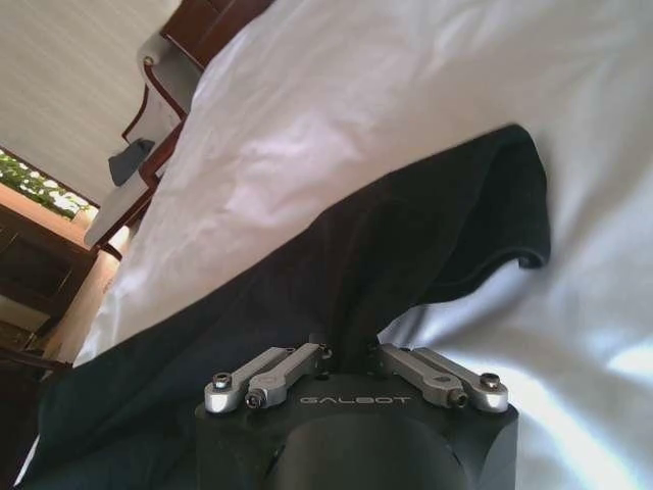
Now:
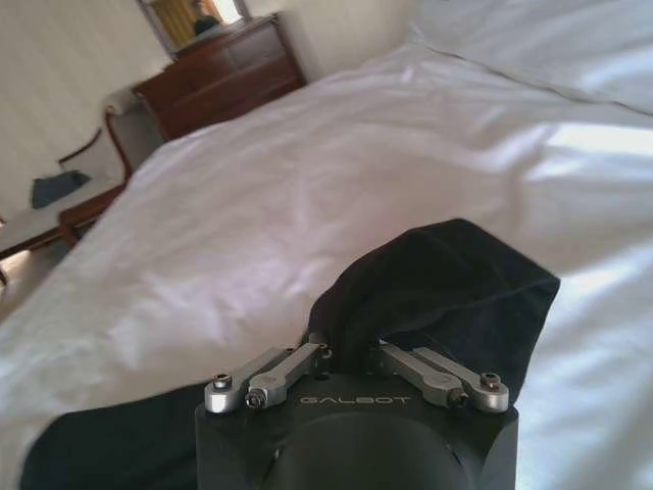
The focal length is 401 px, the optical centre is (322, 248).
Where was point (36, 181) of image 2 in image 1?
[110, 160]
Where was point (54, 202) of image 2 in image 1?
[132, 174]
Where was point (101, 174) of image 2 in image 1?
[162, 131]
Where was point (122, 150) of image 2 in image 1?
[173, 99]
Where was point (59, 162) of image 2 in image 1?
[123, 136]
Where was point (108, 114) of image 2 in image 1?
[148, 67]
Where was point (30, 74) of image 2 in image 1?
[67, 55]
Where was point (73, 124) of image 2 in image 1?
[121, 93]
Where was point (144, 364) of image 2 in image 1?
[278, 213]
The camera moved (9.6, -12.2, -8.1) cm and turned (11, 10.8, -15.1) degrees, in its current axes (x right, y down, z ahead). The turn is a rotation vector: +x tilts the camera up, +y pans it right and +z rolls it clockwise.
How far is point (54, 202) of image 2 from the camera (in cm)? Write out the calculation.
Same point in image 1: (132, 174)
Lens distortion: small
Without the rotation = (132, 174) rotated by (-11, -10.8, 15.1) degrees = (57, 186)
Parallax in y = 186 - 202 = -16 px
Pixels from centre = 186 - 248 = -62 px
Depth = (focal length * move down - pixels from centre * move ahead) / parallax = (401 * (-12.2) - (-62) * (-8.1)) / (-16) = (-4892.2 - 502.2) / (-16) = -5394.4 / (-16) = 337.1 cm
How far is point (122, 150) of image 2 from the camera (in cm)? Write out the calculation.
Same point in image 1: (173, 99)
Lens distortion: small
Without the rotation = (173, 99) rotated by (-11, -10.8, 15.1) degrees = (129, 129)
Parallax in y = 129 - 150 = -21 px
Pixels from centre = 129 - 248 = -119 px
Depth = (focal length * move down - pixels from centre * move ahead) / parallax = (401 * (-12.2) - (-119) * (-8.1)) / (-21) = (-4892.2 - 963.9) / (-21) = -5856.1 / (-21) = 278.9 cm
